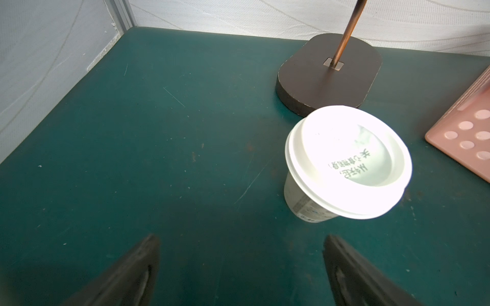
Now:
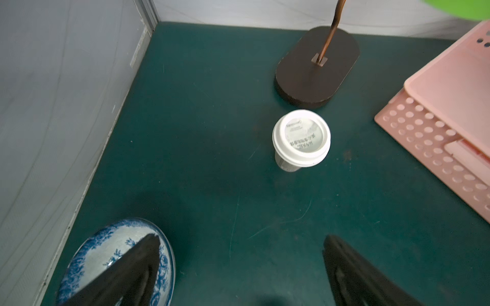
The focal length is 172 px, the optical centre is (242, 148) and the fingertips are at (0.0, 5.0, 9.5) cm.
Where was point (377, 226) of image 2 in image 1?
out of view
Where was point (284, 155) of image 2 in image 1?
[313, 189]
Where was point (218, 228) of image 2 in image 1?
out of view
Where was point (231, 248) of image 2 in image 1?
out of view
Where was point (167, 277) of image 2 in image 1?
out of view
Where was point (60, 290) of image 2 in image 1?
out of view
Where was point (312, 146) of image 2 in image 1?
[368, 173]
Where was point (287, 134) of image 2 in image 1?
[316, 147]
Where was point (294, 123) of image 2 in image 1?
[327, 126]
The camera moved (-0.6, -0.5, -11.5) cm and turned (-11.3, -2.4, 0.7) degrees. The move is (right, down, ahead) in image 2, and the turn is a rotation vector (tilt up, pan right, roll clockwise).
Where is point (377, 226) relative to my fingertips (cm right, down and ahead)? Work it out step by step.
In image 1: out of view, so can't triangulate
Depth ≈ 24.0 cm
Right of the camera ≈ 18.9 cm
Down from the camera ≈ 10.3 cm
Offset = (right, down, depth) - fingertips = (18.9, 10.3, 24.0) - (0.0, 5.0, 9.5) = (18.9, 5.3, 14.5) cm
Between the fingers? no
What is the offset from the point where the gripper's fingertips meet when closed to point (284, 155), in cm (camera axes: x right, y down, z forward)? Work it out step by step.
In image 1: (313, 189)
Lens distortion: small
With the camera's turn undone = (313, 189) rotated by (11.3, 2.4, -0.7) degrees = (320, 154)
Disparity in x = 320 - 284 = 36 px
Pixels from centre = 320 - 242 = 78 px
Depth = (focal length * move right - pixels from centre * move ahead) / disparity = (172 * (-0.6) - 78 * (-11.5)) / 36 = (-103.2 - (-897)) / 36 = 793.8 / 36 = 22.0 cm
Right of the camera = (x - centre x) * depth / focal length = (284 - 242) * 22.0 / 172 = 5.4 cm
Down from the camera = (y - centre y) * depth / focal length = (155 - 148) * 22.0 / 172 = 0.9 cm
Offset = (right, down, depth) - fingertips = (5.4, 0.9, 22.0) - (0.0, 5.0, 9.5) = (5.4, -4.1, 12.5) cm
Between the fingers? no
